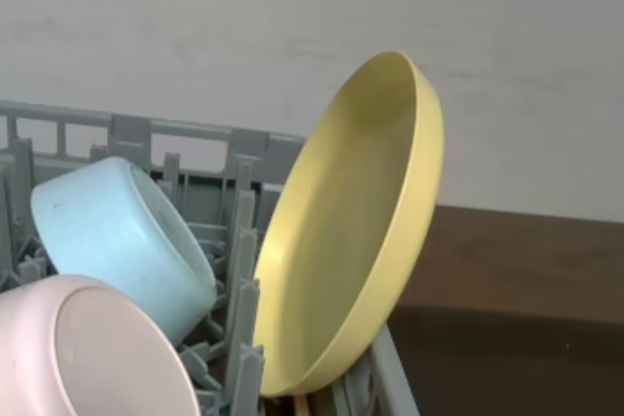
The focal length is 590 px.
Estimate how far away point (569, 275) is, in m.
0.54
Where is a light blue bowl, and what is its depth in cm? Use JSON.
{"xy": [119, 241], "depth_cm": 27.1}
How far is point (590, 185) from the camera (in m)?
0.64
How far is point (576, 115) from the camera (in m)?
0.60
